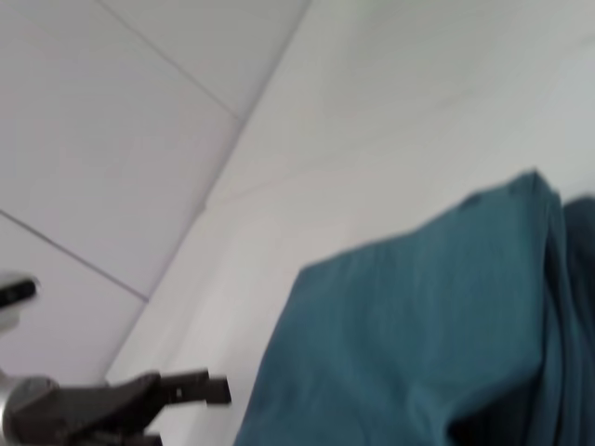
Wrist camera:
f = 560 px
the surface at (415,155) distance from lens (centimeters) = 52.5
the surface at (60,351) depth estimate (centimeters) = 86.6
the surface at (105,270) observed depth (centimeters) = 91.4
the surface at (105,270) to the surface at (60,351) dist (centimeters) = 13.8
